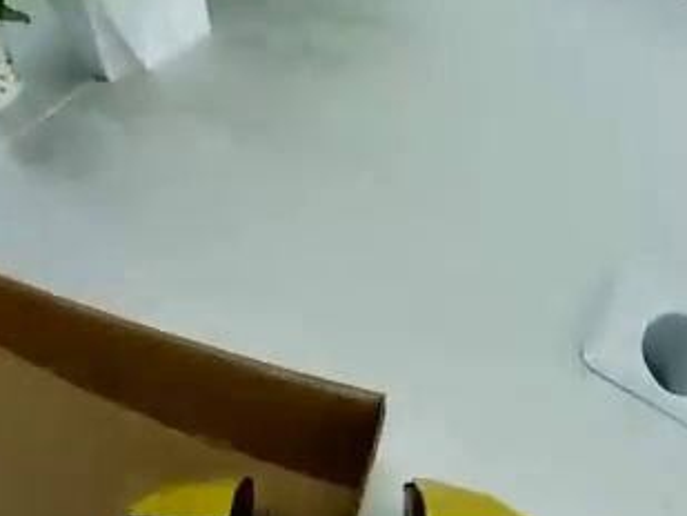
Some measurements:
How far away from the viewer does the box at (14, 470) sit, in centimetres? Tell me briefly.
The depth is 14.8 centimeters.

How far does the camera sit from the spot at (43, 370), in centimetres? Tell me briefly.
18.0 centimeters.

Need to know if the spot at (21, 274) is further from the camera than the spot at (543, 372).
yes

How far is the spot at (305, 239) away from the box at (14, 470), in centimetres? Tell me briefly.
Just about 17.7 centimeters.

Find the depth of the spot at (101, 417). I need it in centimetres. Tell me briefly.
Its depth is about 16.6 centimeters.

